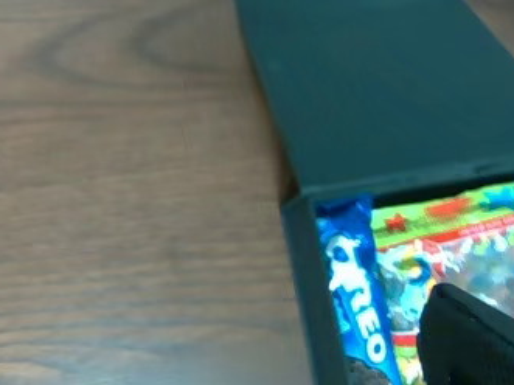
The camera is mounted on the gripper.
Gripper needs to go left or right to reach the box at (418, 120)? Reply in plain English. Right, no doubt.
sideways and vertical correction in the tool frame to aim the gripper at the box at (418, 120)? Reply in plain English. It's 166 mm right and 79 mm down.
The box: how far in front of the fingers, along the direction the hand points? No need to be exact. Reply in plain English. Still 255 mm.
